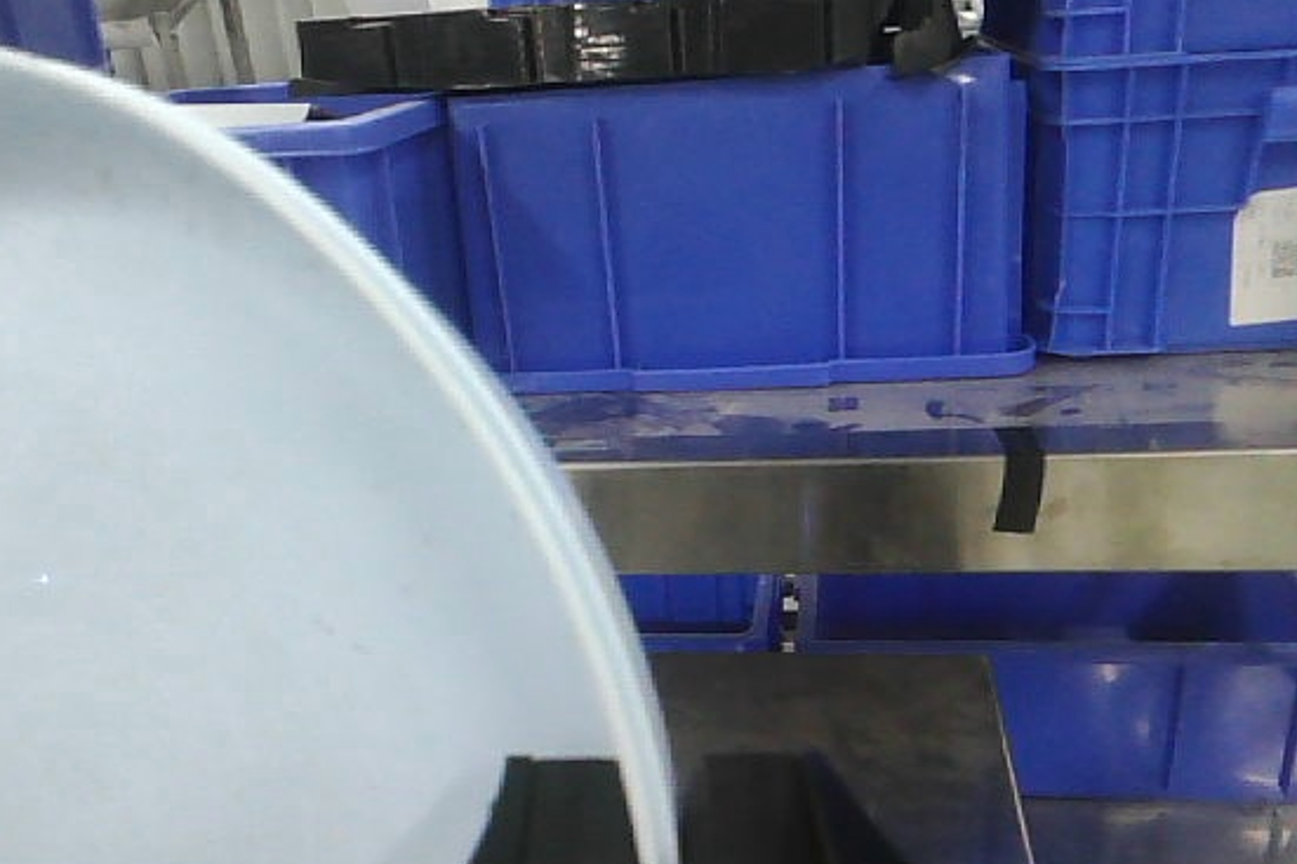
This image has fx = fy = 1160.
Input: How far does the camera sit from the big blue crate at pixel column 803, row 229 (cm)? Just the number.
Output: 67.1
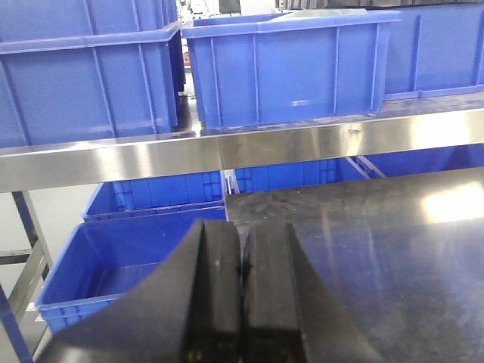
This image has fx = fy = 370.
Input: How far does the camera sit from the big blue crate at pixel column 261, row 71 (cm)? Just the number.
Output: 61.4
